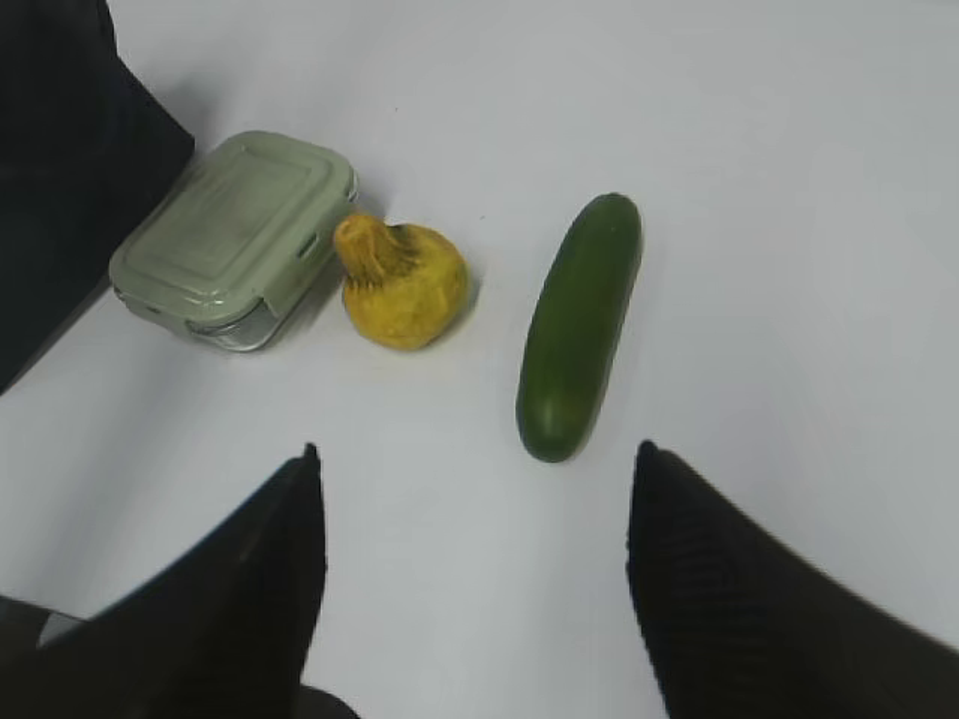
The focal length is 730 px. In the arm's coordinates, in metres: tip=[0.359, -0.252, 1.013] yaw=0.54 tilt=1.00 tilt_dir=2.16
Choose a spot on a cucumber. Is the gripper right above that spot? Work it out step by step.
Cucumber: at (579, 322)
Spot straight below the gripper: (514, 690)
Gap right in the picture ≈ 0.044 m
Gap up in the picture ≈ 0.172 m
Picture right, in the arm's axes = (cos(yaw), sin(yaw)) = (cos(0.54), sin(0.54)) = (0.858, 0.514)
Picture up, in the arm's axes = (-sin(yaw), cos(yaw)) = (-0.514, 0.858)
Move = gap right * picture right + gap up * picture up = 0.044 * (0.858, 0.514) + 0.172 * (-0.514, 0.858) = (-0.051, 0.170) m
New position = tip + move = (0.359, -0.252) + (-0.051, 0.170) = (0.308, -0.082) m
Length of the move = sqrt((-0.051)^2 + 0.170^2) = 0.177 m
Lined up (within 0.02 m)? 0.177 >= 0.02, so no
